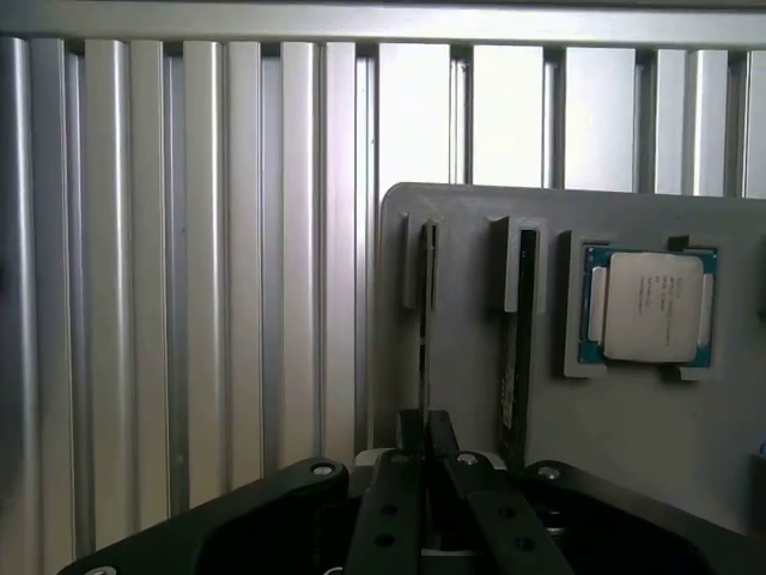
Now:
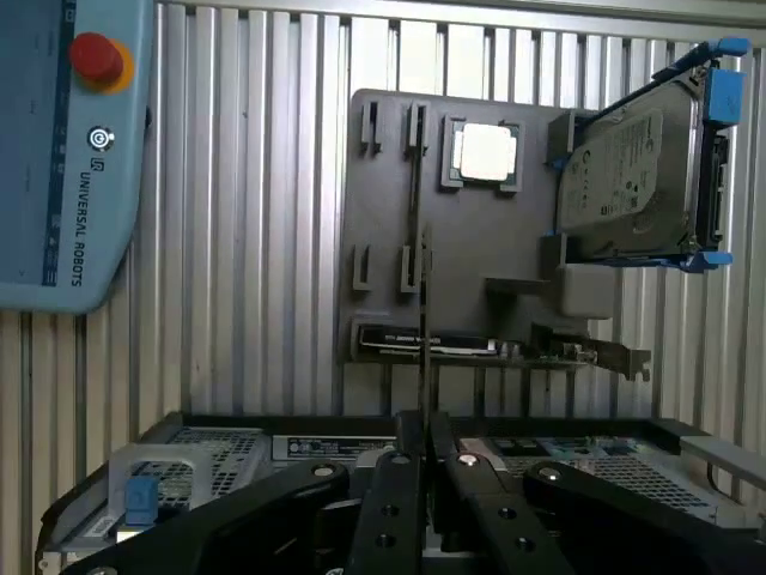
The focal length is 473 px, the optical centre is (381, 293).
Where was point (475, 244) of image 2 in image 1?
[624, 474]
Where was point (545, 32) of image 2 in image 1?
[753, 52]
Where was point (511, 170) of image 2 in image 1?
[704, 340]
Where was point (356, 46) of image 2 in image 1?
[388, 91]
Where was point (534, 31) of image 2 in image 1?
[733, 51]
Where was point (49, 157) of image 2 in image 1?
out of view
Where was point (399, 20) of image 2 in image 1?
[470, 45]
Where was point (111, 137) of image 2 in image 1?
out of view
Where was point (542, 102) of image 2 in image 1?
[749, 188]
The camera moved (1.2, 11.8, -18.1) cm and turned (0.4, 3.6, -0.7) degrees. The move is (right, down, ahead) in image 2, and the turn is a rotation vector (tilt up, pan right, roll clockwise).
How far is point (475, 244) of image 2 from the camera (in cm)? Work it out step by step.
In image 1: (624, 474)
Lens distortion: small
With the camera's turn undone = (624, 474) rotated by (-0.4, -3.6, 0.7) degrees = (586, 475)
Parallax in y = 475 - 244 = 231 px
Pixels from centre = 475 - 293 = 182 px
Depth = (focal length × move down - pixels from centre × move ahead) / parallax = (473 × 11.8 - 182 × (-18.1)) / 231 = (5581.4 - (-3294.2)) / 231 = 8875.6 / 231 = 38.4 cm
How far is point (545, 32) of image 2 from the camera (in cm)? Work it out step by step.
In image 1: (753, 52)
Lens distortion: small
With the camera's turn undone = (753, 52) rotated by (-0.4, -3.6, 0.7) degrees = (709, 71)
Parallax in x = 709 - 545 = 164 px
Pixels from centre = 709 - 381 = 328 px
Depth = (focal length × move right - pixels from centre × move ahead) / parallax = (473 × 1.2 - 328 × (-18.1)) / 164 = (567.6 - (-5936.8)) / 164 = 6504.4 / 164 = 39.7 cm
